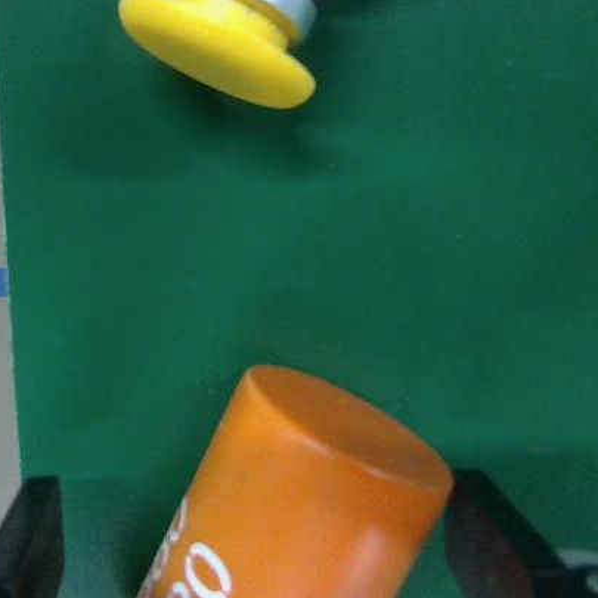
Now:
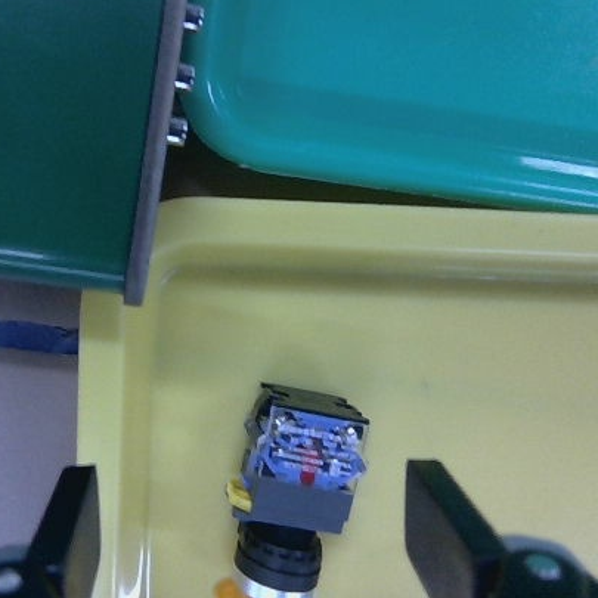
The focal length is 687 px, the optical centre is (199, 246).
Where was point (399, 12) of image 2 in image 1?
out of view
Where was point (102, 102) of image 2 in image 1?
out of view
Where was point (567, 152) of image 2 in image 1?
out of view
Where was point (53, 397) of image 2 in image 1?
out of view
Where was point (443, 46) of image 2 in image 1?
out of view
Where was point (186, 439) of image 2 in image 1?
out of view
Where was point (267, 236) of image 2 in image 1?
out of view
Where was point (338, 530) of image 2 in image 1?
out of view
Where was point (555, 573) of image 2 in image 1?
on the gripper
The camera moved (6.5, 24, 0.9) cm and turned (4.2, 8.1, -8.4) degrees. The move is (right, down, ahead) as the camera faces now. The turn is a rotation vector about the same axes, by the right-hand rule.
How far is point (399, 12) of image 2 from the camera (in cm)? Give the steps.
Same point in image 1: out of view, so can't triangulate
Estimated depth ≈ 23.8 cm
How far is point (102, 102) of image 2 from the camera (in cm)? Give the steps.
Same point in image 1: out of view, so can't triangulate
Estimated depth ≈ 16.9 cm
